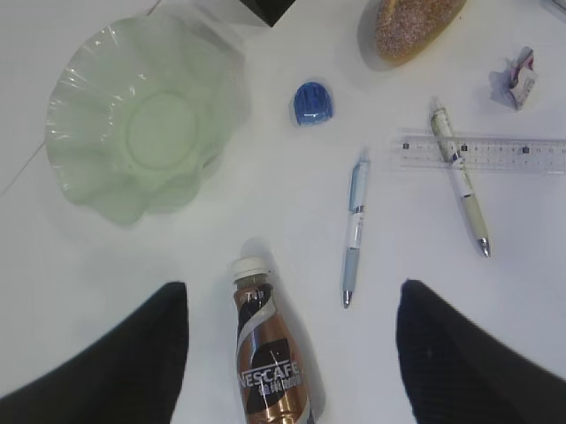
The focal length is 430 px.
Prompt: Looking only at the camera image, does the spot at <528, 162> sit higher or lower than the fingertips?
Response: higher

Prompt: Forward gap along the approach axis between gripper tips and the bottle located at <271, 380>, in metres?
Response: ~0.182 metres

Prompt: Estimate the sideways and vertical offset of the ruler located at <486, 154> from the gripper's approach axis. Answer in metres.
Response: right by 0.174 metres, down by 0.029 metres

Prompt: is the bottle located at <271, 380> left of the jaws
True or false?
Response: true

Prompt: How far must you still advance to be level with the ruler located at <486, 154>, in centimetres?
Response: ~27.3 centimetres

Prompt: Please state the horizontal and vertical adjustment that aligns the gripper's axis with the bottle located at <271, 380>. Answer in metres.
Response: left by 0.013 metres, down by 0.198 metres

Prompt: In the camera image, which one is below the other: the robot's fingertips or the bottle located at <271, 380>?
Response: the bottle located at <271, 380>

